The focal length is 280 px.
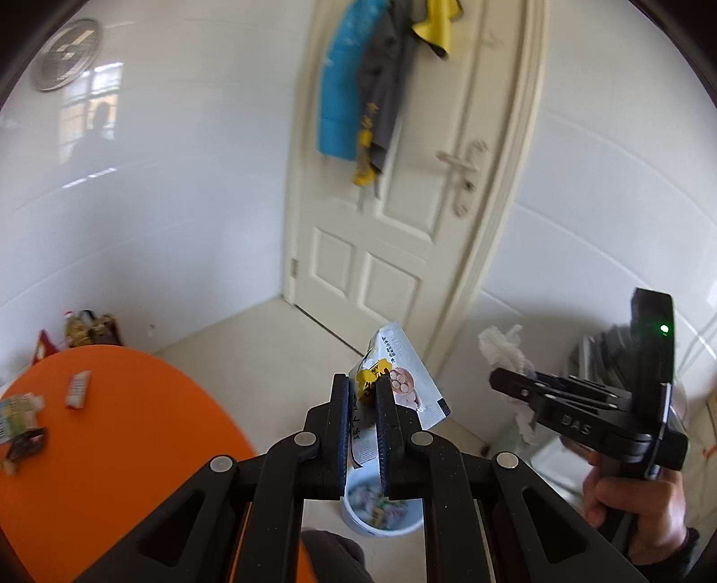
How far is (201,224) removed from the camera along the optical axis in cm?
84.2

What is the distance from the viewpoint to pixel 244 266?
1.094 m

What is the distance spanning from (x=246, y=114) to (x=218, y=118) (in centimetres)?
10.1

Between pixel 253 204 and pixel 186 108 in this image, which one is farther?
pixel 253 204

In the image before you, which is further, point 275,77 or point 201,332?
point 201,332

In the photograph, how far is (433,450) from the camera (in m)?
0.066

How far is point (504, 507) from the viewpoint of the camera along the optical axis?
45mm

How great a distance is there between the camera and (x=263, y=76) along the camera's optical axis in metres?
0.656

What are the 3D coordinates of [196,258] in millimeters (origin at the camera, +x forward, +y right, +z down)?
(898, -593, -159)

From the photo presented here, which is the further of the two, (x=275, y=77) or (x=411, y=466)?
(x=275, y=77)

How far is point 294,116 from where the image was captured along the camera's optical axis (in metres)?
0.843

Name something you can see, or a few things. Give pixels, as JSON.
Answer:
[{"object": "white trash bin", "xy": [381, 507]}, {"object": "orange round table", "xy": [126, 430]}, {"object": "cream door", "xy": [403, 215]}]

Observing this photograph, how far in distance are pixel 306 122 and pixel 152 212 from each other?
25.42 inches

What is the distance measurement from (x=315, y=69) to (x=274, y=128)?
0.934ft

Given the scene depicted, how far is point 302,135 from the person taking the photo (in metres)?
0.922

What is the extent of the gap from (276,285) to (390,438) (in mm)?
1289

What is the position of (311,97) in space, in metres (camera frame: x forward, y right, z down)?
(0.822, -0.169, -0.760)

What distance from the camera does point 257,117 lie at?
750 millimetres
